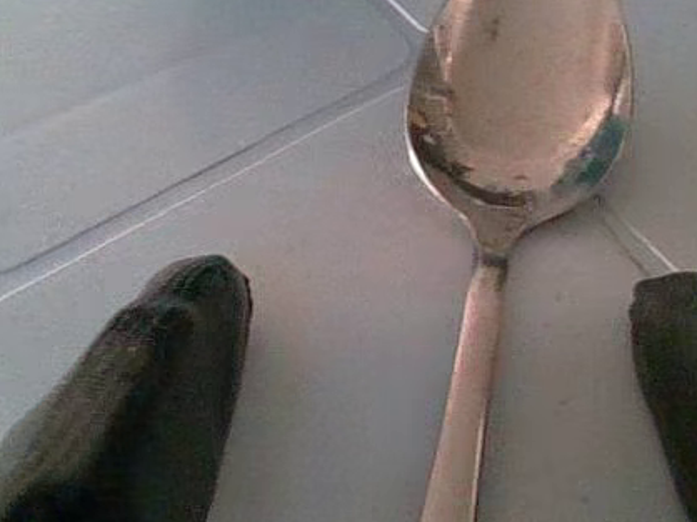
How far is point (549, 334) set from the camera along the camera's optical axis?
0.101m

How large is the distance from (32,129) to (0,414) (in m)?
0.063

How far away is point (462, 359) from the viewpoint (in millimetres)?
98

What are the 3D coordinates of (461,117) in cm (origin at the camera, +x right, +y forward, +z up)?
(2.0, 11.9, 2.6)

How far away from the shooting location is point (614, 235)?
0.365 ft

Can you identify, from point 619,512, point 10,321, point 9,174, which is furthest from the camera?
point 9,174

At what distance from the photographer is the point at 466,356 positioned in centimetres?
9.8

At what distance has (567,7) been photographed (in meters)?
0.119

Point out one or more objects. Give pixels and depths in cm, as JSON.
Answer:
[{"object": "spoon", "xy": [514, 165], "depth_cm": 11.4}]

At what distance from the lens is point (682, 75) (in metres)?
0.134

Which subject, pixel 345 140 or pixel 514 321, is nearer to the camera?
pixel 514 321

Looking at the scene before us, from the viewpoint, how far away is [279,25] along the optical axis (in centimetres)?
15.2

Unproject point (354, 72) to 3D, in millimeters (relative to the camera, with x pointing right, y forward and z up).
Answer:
(1, 141, 39)

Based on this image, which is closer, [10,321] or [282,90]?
[10,321]

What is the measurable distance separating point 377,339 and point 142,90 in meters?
0.078

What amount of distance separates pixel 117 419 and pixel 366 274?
0.053 meters

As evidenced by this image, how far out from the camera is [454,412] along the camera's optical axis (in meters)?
0.093

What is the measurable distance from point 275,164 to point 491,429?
6.2cm
